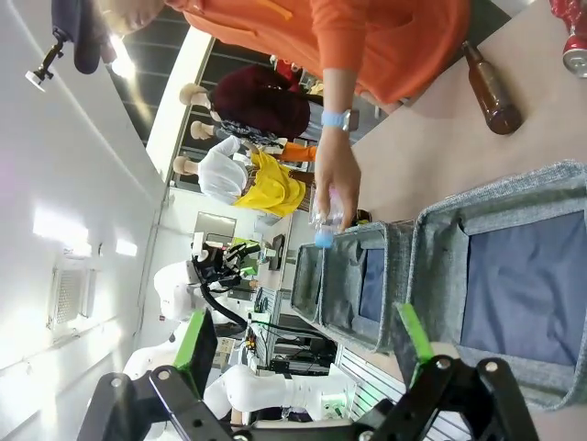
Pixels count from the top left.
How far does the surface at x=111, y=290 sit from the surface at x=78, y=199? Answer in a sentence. The vector from the surface at x=78, y=199 to the surface at x=111, y=290 has a length of 158.3 cm.
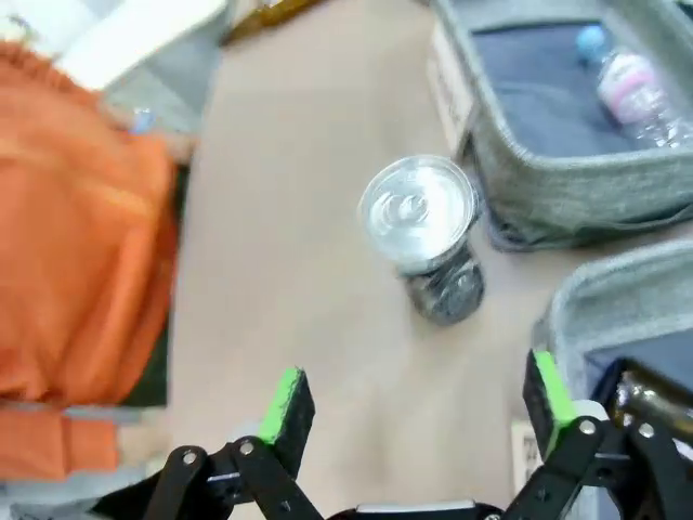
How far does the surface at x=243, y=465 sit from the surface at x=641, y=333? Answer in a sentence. The vector from the surface at x=641, y=333 to the surface at x=243, y=465 has a length of 26.5 cm.
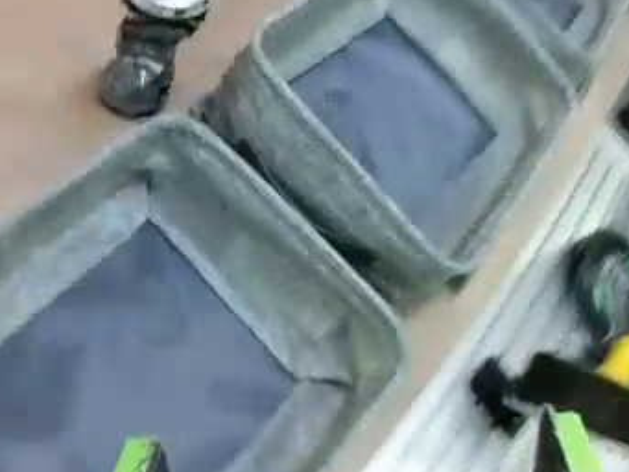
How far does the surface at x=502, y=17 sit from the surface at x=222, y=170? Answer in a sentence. The vector from the surface at x=222, y=170 to the surface at x=502, y=17 has a length of 34.0 cm.
